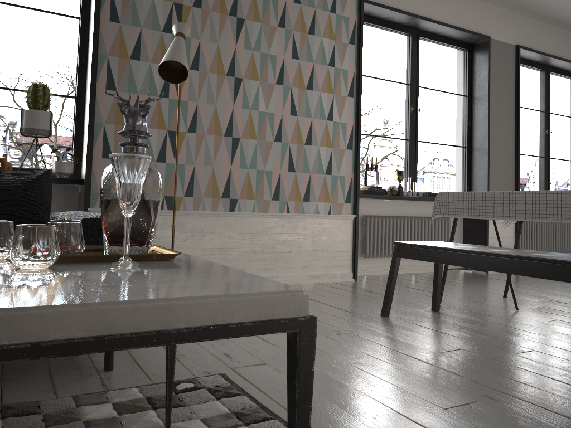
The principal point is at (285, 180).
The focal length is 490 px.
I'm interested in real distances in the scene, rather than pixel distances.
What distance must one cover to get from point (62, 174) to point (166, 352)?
2.29 meters

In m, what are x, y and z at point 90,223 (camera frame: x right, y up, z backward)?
(-0.74, -0.16, -1.87)

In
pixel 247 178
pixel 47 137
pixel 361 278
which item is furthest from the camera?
pixel 361 278

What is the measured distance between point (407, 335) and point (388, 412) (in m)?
1.04

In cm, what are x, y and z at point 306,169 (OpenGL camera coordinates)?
(18, 10, -428)

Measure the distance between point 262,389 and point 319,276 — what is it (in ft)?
8.51

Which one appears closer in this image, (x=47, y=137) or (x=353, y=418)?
(x=353, y=418)

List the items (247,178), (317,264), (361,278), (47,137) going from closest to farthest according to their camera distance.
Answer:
(47,137)
(247,178)
(317,264)
(361,278)

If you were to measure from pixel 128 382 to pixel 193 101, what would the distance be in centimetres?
244

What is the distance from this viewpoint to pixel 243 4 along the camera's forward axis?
4039mm

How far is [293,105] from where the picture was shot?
424 cm

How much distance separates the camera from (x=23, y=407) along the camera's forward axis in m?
1.48

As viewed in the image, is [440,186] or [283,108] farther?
[440,186]

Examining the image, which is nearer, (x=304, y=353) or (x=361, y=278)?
(x=304, y=353)

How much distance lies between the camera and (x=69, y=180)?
3347 millimetres

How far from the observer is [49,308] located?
0.62 metres

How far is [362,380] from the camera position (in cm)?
186

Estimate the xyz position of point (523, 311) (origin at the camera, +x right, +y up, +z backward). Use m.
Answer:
(1.59, -0.88, -3.29)

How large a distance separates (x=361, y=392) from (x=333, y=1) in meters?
3.63

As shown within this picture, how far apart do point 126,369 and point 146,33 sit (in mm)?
2542

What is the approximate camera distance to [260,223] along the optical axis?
404cm

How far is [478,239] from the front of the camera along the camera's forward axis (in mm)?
5449

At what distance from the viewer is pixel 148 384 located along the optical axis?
172 centimetres
